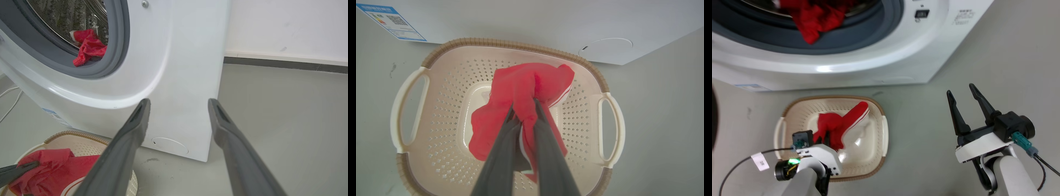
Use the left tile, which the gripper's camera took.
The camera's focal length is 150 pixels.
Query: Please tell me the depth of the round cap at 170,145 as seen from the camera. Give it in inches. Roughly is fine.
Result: That's 17 in.
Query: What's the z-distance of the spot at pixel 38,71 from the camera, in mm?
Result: Depth: 383 mm.
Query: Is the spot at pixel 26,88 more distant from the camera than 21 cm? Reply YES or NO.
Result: YES.
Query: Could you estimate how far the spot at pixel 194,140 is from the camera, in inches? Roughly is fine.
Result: Estimated at 15 in.
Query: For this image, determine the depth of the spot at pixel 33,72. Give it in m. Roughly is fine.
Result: About 0.39 m.
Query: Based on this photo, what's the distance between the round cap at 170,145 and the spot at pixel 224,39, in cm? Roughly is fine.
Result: It comes to 35 cm.
